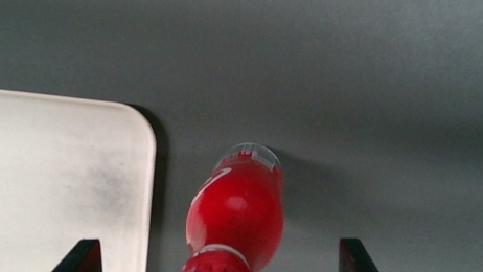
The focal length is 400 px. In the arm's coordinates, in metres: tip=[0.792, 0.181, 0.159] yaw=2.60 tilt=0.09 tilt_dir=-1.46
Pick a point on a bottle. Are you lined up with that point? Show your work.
Bottle: at (234, 214)
Where the gripper would land: (215, 246)
Offset right in the image ≈ 0.006 m
Offset up in the image ≈ 0.002 m
Image right, in the arm's axes = (cos(yaw), sin(yaw)) = (cos(2.60), sin(2.60)) = (-0.857, 0.516)
Image up, in the arm's axes = (-sin(yaw), cos(yaw)) = (-0.516, -0.857)
Move = offset right × image right + offset up × image up = 0.006 × (-0.857, 0.516) + 0.002 × (-0.516, -0.857) = (-0.006, 0.001) m
Target = tip + move = (0.792, 0.181) + (-0.006, 0.001) = (0.786, 0.182) m
Length of the move = √((-0.006)² + 0.001²) = 0.006 m
Lined up (within 0.02 m)? 0.006 < 0.02, so yes
